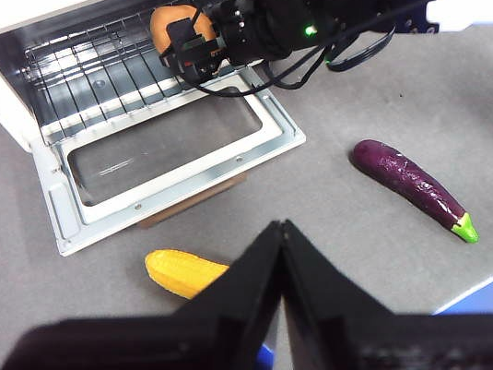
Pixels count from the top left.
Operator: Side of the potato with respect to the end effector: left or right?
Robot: left
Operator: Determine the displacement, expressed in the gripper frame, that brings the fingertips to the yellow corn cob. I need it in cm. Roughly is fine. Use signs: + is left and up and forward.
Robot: +10, -19, +24
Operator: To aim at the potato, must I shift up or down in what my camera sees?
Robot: up
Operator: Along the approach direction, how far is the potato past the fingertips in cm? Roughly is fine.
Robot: 38
